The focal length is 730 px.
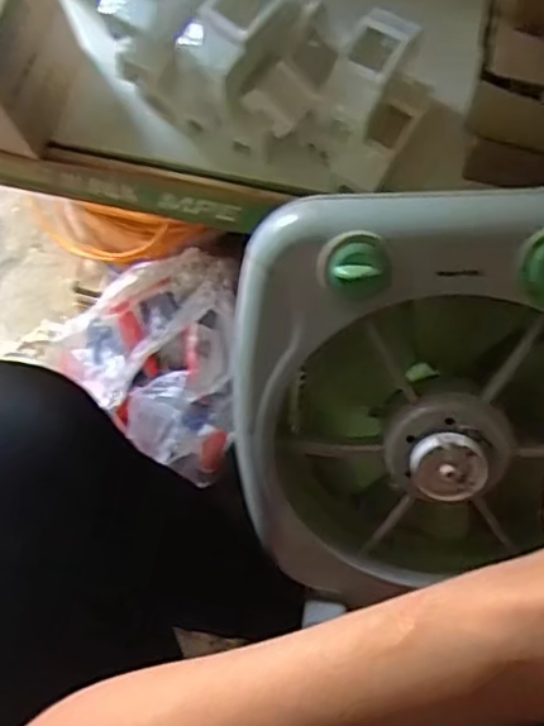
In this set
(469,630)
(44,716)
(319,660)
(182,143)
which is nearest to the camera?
(469,630)

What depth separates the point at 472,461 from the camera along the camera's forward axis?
22.89 inches

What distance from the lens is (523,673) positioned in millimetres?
206

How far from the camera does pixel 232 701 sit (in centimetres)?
25.0

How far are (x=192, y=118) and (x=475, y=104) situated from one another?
0.240 m

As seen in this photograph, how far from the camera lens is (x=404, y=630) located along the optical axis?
223 mm

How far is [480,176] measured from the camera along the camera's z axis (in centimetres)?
63.0

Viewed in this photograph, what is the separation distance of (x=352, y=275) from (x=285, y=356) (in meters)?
0.087

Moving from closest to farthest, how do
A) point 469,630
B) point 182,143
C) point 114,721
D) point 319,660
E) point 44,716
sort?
1. point 469,630
2. point 319,660
3. point 114,721
4. point 44,716
5. point 182,143

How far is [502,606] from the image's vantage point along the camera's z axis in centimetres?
20.7

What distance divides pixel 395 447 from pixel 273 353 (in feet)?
0.431

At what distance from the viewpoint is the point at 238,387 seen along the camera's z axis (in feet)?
2.017

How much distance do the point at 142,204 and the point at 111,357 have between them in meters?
0.148

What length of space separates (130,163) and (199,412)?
236 millimetres

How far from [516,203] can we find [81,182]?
1.263ft

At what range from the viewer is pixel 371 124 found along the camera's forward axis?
0.605 meters

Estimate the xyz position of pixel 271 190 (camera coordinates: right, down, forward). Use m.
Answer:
(0.000, -0.151, 0.656)

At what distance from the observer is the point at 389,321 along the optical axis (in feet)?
2.045

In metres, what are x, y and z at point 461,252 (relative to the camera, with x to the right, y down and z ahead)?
(0.136, -0.079, 0.529)

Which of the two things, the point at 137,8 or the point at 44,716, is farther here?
the point at 137,8

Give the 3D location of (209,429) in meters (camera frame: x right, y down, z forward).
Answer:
(-0.059, 0.064, 0.695)

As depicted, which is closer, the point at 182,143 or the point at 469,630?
the point at 469,630

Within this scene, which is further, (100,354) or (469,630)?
(100,354)
